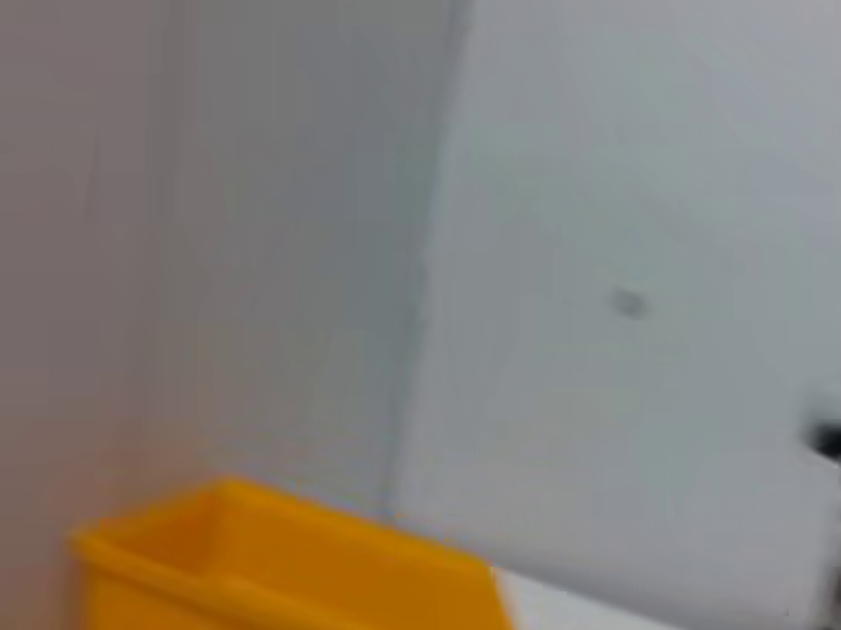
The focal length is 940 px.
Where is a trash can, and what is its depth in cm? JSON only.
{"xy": [231, 573], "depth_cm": 60.2}
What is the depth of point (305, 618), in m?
0.449
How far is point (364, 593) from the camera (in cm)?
57.4
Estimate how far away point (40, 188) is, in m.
0.433
